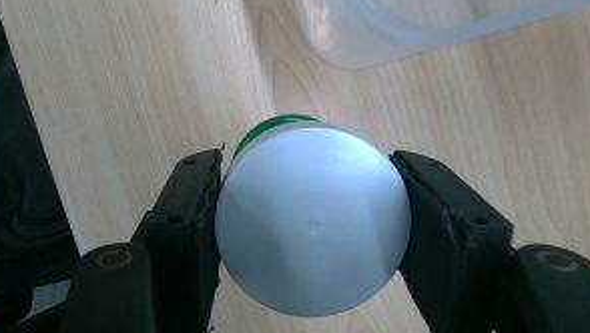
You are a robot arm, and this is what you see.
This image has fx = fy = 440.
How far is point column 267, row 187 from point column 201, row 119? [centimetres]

Around 16.5 centimetres, point to point.

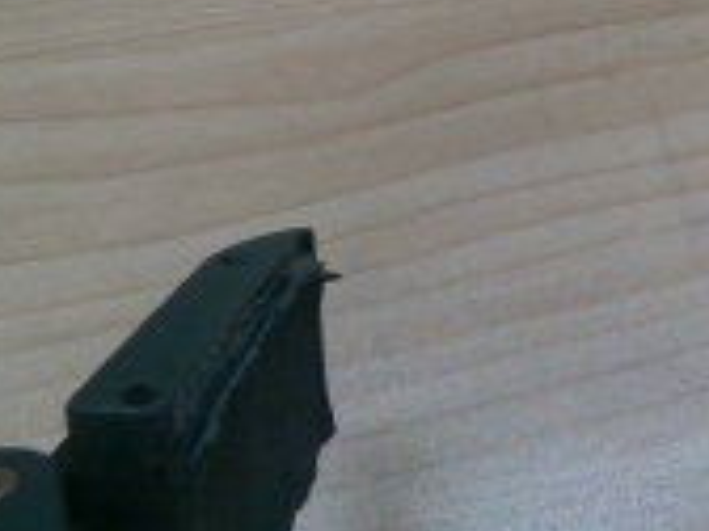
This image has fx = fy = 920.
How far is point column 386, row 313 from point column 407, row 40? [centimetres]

Around 5.5 centimetres, point to point.

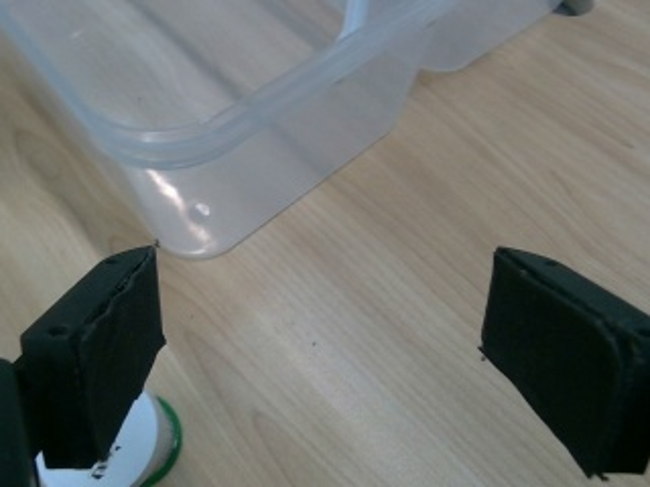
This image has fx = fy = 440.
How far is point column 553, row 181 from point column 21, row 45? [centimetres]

Around 28.2 centimetres, point to point.

